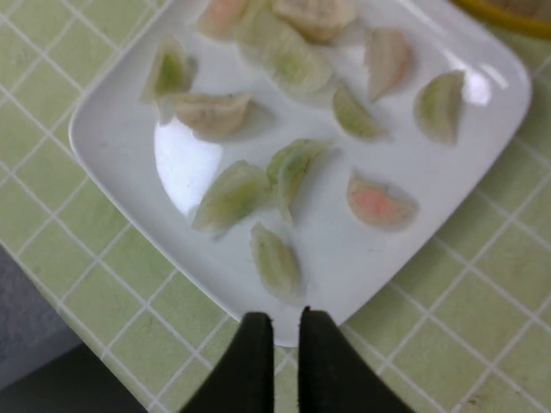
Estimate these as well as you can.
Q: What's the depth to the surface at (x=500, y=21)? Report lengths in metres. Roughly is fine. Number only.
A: 0.34
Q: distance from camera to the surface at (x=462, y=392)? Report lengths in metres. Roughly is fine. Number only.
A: 0.32
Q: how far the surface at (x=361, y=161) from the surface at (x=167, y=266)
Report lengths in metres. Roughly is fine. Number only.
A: 0.15
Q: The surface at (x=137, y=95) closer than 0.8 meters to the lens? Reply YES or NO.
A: YES
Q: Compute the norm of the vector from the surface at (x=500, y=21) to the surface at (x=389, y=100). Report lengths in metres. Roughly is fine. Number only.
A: 0.08
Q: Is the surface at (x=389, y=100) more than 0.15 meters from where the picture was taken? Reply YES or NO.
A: YES
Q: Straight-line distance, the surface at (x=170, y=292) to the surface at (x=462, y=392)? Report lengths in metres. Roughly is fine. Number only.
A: 0.19
